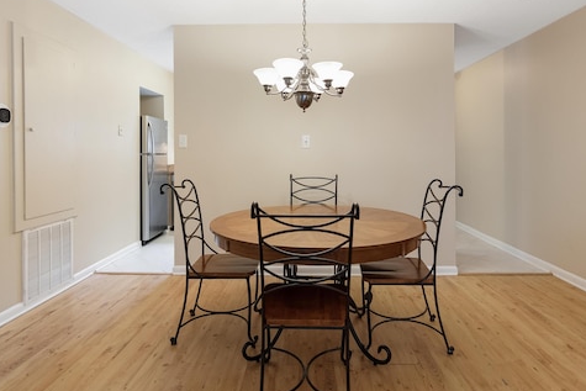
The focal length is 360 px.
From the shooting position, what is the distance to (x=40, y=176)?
109 inches

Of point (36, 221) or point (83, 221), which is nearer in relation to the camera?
point (36, 221)

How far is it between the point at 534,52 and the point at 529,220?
1683 mm

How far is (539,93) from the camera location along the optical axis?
335 centimetres

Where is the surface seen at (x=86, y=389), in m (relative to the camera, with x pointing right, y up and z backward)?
(-1.00, -0.94, -1.87)

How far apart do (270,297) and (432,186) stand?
2.13m

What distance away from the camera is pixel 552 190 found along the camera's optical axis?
130 inches

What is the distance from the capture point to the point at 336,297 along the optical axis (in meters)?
1.82

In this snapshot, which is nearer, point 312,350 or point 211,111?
point 312,350

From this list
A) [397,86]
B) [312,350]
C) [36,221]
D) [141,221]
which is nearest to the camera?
[312,350]

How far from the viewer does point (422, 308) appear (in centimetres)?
269

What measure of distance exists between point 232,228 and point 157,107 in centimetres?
383

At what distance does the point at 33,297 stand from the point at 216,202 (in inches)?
60.0

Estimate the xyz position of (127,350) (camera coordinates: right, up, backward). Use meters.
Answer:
(-0.96, -0.89, -2.21)

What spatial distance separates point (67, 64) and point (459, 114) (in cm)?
479

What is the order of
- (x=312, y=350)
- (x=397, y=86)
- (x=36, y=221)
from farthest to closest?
(x=397, y=86), (x=36, y=221), (x=312, y=350)

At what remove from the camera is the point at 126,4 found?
285 centimetres

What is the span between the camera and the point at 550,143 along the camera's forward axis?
128 inches

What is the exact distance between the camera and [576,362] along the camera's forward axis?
78.3 inches

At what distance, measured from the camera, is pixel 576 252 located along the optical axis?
3044mm

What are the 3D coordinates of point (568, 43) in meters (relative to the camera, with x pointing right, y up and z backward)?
(2.39, 1.32, -2.97)

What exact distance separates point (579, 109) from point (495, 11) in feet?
3.55

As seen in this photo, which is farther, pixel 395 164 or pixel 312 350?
pixel 395 164
